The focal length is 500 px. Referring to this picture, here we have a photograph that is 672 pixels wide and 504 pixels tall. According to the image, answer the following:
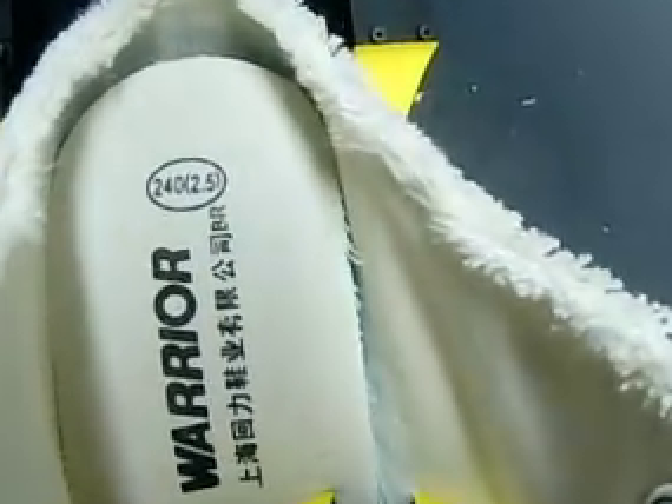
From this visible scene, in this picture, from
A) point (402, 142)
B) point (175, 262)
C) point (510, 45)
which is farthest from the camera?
point (510, 45)

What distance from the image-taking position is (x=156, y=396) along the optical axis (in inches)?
3.64

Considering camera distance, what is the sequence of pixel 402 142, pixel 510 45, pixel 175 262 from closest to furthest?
pixel 402 142, pixel 175 262, pixel 510 45

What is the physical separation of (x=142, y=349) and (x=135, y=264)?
0.017 metres

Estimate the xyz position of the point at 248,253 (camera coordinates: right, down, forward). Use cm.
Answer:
(-1.8, 0.0, 10.1)

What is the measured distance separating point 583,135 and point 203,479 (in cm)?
15.7

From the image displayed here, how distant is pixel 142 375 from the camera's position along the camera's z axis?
93 millimetres

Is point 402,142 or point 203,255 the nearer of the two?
point 402,142

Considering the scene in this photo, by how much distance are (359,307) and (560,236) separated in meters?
0.079

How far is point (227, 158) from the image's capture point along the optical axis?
10.3 cm

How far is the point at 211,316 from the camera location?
0.320 ft

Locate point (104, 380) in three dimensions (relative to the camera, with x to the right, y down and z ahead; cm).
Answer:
(-4.7, 2.4, 9.0)

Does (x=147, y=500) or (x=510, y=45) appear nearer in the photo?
(x=147, y=500)

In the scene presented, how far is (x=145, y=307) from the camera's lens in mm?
95

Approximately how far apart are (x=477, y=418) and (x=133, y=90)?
9.8 cm

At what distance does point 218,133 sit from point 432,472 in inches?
3.32

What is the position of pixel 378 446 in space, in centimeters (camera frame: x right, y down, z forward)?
(0.9, 4.1, 9.9)

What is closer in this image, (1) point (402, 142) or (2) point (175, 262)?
(1) point (402, 142)

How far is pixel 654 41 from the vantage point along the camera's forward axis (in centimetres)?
18.2

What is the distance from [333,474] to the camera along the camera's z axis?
0.096 meters

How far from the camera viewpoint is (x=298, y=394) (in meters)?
0.098

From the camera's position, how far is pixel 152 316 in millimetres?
95
